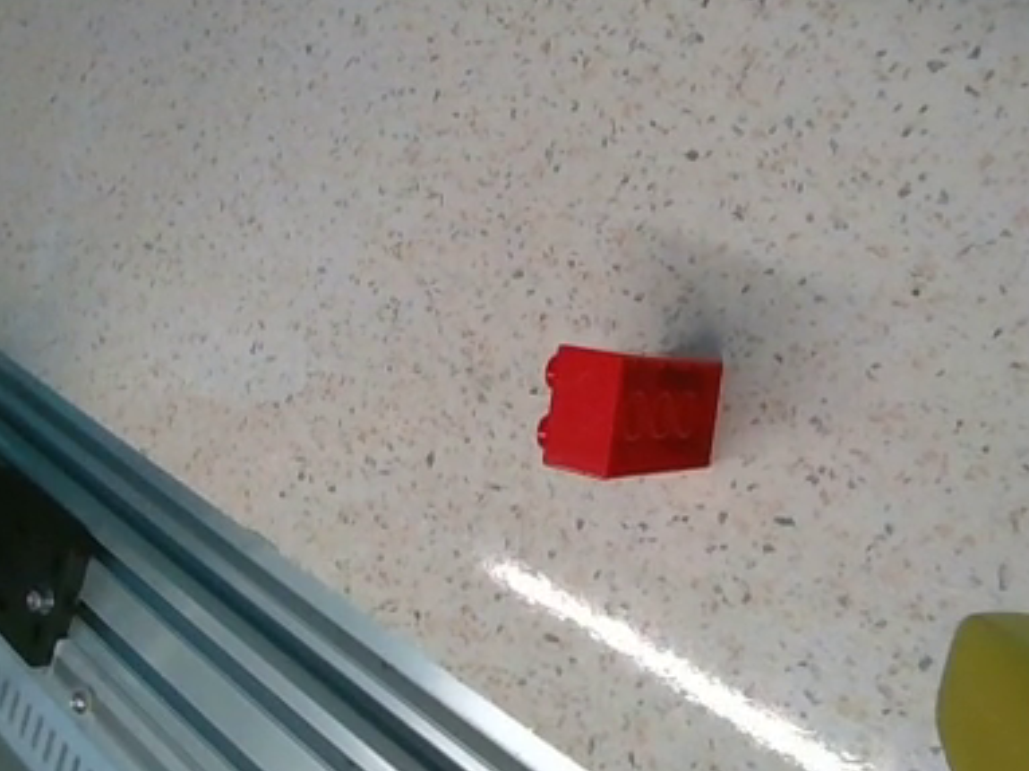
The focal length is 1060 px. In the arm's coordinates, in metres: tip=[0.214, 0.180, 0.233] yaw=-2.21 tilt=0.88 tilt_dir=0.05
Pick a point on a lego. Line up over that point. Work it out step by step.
Lego: pixel (627, 415)
Spot straight below the gripper: (956, 532)
Error right in the image ≈ -0.065 m
Error up in the image ≈ 0.032 m
Image right, in the arm's axes = (cos(yaw), sin(yaw)) = (cos(-2.21), sin(-2.21)) = (-0.597, -0.803)
Image up, in the arm's axes = (-sin(yaw), cos(yaw)) = (0.803, -0.597)
Move = error right * image right + error up * image up = -0.065 * (-0.597, -0.803) + 0.032 * (0.803, -0.597) = (0.065, 0.033) m
Target = tip + move = (0.214, 0.180) + (0.065, 0.033) = (0.279, 0.213) m
Length of the move = sqrt(0.065^2 + 0.033^2) = 0.073 m
Lined up already (within 0.02 m)? 0.073 >= 0.02, so no
